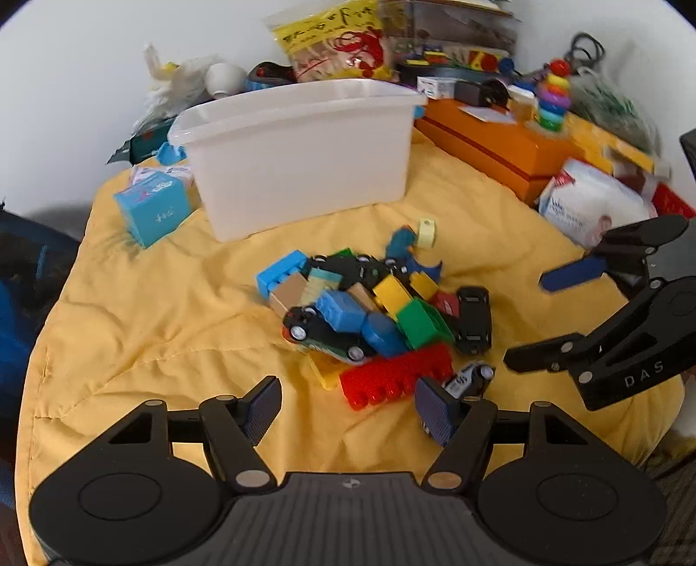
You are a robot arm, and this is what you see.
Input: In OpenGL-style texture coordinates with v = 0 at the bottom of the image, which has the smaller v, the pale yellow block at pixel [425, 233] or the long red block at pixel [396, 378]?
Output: the long red block
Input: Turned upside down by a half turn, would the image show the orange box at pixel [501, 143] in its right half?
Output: no
